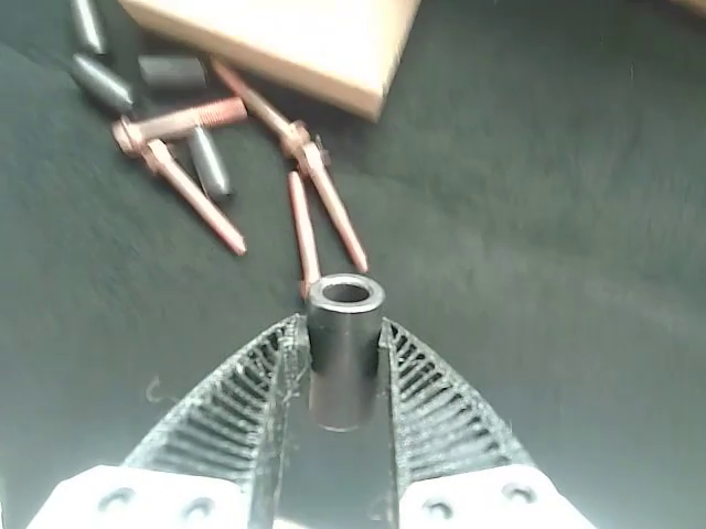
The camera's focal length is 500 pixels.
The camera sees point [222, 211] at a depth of 302 mm.
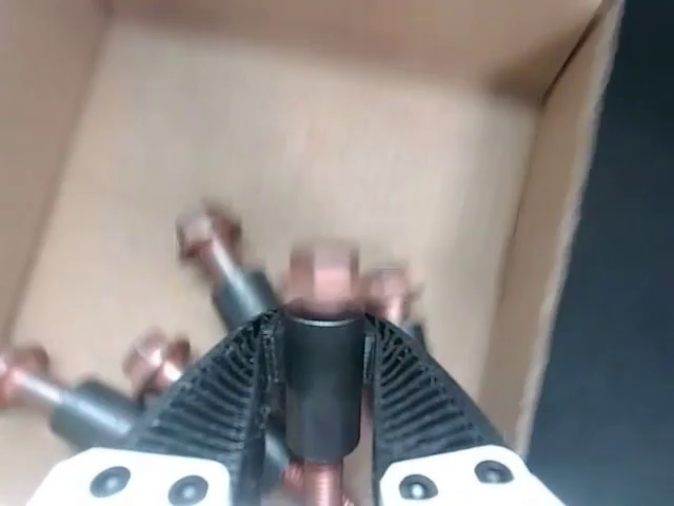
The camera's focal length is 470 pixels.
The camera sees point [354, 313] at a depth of 121 mm.
